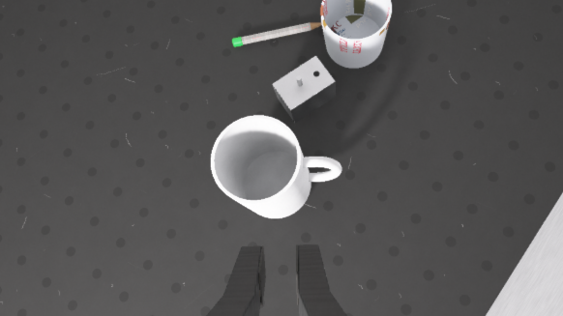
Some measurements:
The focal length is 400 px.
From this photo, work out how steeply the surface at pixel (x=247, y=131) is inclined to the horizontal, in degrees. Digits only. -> 90
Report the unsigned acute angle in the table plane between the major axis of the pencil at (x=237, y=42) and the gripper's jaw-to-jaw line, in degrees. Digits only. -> 8
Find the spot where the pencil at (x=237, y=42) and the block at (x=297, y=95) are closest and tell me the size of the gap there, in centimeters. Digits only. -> 6
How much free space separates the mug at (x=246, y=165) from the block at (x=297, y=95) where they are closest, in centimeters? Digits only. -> 4
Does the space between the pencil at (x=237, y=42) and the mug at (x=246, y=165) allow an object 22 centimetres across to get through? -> Nope
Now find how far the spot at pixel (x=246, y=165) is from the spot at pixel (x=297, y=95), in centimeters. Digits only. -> 10
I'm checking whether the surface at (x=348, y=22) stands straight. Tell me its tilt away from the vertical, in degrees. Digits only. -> 90
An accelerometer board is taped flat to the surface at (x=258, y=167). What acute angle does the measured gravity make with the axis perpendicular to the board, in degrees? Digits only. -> 0
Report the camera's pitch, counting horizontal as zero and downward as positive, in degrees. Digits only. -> 72
